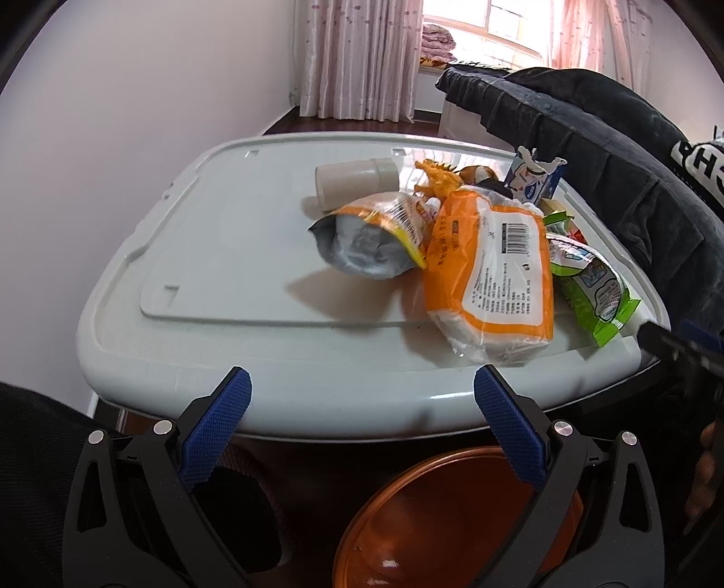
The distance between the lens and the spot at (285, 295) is 7.6 inches.
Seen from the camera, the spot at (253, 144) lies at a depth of 15.7 inches.
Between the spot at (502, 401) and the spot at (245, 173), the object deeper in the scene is the spot at (245, 173).
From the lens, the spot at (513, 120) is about 22.1 inches away.
